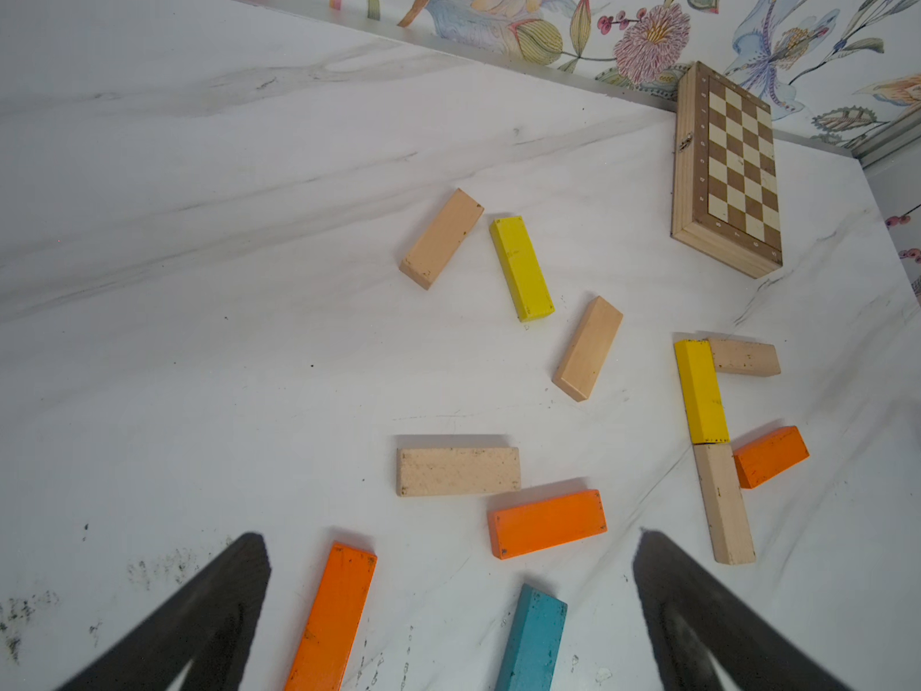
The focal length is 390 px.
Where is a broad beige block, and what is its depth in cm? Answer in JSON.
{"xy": [433, 471], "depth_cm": 26.3}
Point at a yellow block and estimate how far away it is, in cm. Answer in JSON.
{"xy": [533, 303], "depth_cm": 32.7}
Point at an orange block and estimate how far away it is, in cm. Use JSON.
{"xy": [322, 656], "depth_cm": 21.7}
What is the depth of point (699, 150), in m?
0.431
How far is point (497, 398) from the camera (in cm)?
30.8
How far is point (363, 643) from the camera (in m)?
0.236
